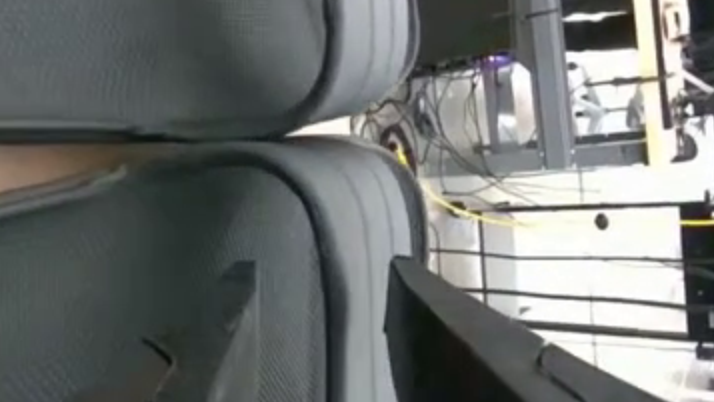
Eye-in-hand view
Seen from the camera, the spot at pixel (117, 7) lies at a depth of 0.11 meters.
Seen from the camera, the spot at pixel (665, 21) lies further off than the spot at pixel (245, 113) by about 2.16 meters.
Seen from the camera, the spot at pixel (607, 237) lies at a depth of 2.74 meters.
